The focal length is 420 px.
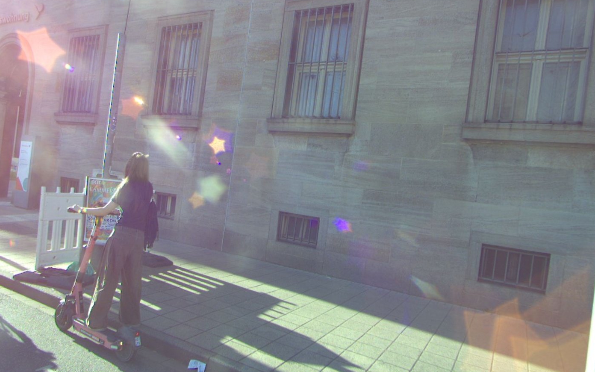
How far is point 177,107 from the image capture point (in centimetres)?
949

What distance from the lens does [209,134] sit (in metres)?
8.63

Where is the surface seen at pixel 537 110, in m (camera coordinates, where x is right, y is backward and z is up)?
(3.41, -6.37, 1.03)

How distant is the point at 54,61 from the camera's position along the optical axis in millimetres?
11189

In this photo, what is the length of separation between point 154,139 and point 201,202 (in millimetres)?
1930

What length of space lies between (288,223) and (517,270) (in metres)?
3.74

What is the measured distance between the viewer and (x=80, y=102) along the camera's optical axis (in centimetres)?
1091

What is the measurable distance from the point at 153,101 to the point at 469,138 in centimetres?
658

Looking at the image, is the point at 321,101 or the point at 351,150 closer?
the point at 351,150

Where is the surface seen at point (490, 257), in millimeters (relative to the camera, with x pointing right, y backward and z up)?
(2785, -6392, -1001)

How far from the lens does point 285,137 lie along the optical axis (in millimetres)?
7821

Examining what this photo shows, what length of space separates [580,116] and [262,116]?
4937mm

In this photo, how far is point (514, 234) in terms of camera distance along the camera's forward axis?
6.13m

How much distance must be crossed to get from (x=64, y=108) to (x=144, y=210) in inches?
347

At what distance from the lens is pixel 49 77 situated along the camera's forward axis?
11.2 metres

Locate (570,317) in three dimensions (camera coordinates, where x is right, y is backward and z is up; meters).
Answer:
(3.52, -5.77, -1.63)

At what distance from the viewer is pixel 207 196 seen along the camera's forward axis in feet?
28.0

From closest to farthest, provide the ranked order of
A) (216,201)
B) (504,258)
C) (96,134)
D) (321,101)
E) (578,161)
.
(578,161)
(504,258)
(321,101)
(216,201)
(96,134)

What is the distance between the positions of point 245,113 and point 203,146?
3.85 ft

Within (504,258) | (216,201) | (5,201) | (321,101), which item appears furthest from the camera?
(5,201)

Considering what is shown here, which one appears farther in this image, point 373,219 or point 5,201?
point 5,201

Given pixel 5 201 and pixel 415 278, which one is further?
pixel 5 201

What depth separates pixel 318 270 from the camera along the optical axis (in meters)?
7.34
